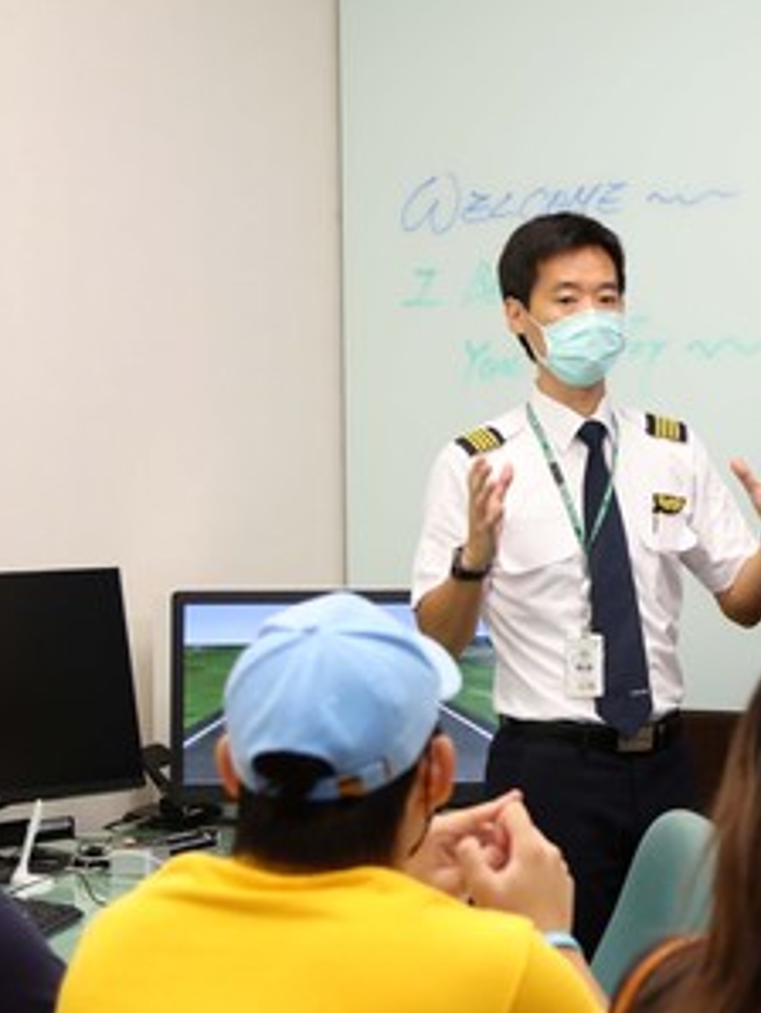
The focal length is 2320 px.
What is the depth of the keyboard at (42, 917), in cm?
352.0
